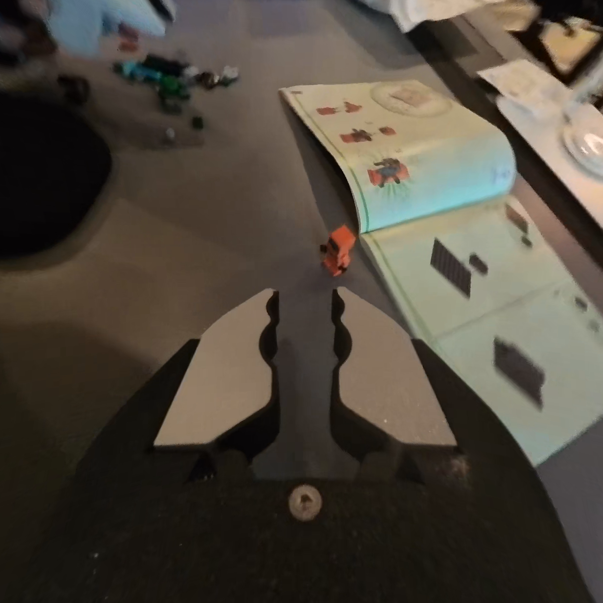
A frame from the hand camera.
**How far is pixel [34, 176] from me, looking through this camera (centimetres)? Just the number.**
18.6

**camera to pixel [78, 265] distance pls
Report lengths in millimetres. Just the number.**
184

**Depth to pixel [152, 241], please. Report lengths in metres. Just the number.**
0.200

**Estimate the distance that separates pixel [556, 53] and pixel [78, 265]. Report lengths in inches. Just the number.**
122.7

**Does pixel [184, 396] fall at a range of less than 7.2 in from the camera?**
yes

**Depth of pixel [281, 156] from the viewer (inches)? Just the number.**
10.0

